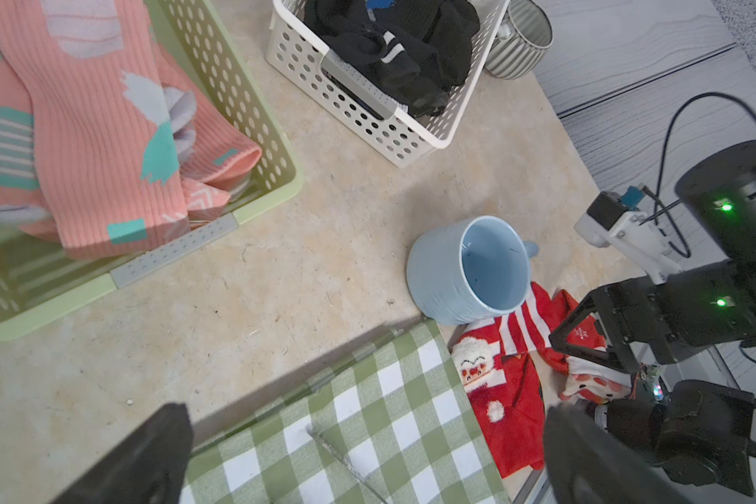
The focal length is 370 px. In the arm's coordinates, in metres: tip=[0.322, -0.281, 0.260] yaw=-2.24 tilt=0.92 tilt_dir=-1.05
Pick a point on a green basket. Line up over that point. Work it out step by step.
Green basket: pixel (7, 279)
Where the gripper would land: (227, 373)
Offset right in the picture ≈ -0.152 m
Offset up in the picture ≈ 0.060 m
Picture right, in the arm's axes = (cos(yaw), sin(yaw)) = (cos(-2.24), sin(-2.24)) = (-0.620, -0.784)
Picture up, in the arm's axes = (-sin(yaw), cos(yaw)) = (0.784, -0.620)
Move = offset right * picture right + offset up * picture up = -0.152 * (-0.620, -0.784) + 0.060 * (0.784, -0.620) = (0.141, 0.082) m
New position = tip + move = (0.322, -0.281) + (0.141, 0.082) = (0.463, -0.199) m
Length of the move = sqrt(0.141^2 + 0.082^2) = 0.163 m
Lined up to begin with (within 0.02 m)? 0.163 >= 0.02, so no
